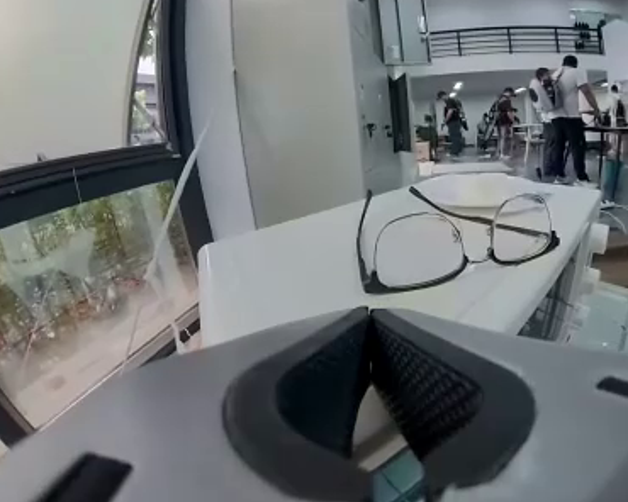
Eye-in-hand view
Of the point at (360, 21) and the point at (462, 297), the one sitting further away is the point at (360, 21).
For the point at (306, 60) versus the point at (437, 375), the deeper object is the point at (306, 60).
A straight line from the point at (360, 21) to the point at (598, 111) would be 304 centimeters long.
From the lens, the point at (598, 111) is about 140 centimeters away.
From the viewpoint of this photo, the point at (352, 268) is 18 centimeters away.
